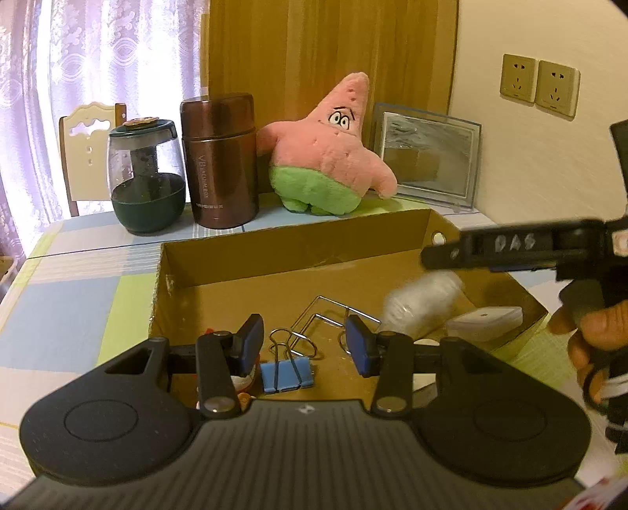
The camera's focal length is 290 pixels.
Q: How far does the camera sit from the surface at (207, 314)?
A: around 28.2cm
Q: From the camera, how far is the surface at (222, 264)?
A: around 31.1cm
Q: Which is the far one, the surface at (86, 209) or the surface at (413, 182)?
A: the surface at (86, 209)
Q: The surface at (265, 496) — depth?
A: around 3.5cm
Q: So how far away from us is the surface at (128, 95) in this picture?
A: around 97.1cm
